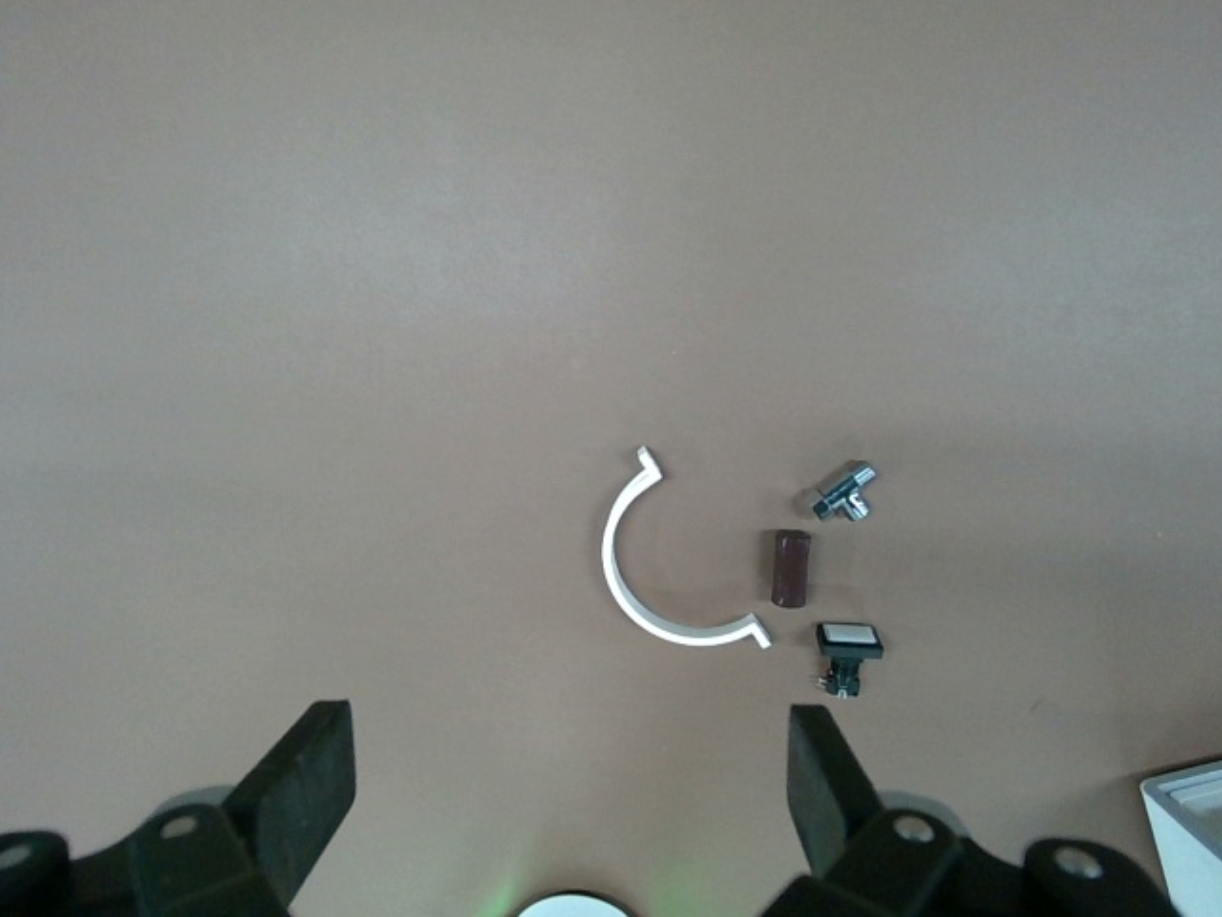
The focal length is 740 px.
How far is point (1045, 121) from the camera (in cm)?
55.5
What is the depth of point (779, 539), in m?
0.617
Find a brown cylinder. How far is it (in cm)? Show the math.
Pixel: (791, 553)
Edge pixels: (787, 607), (793, 530)
Apparent span = sqrt((793 - 787)^2 + (607 - 530)^2) = 77 px
Physical span ≈ 6.4 cm
Depth = focal length * physical span / apparent span = 740 * 6.4 / 77 = 61.5 cm
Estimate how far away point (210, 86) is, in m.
0.603
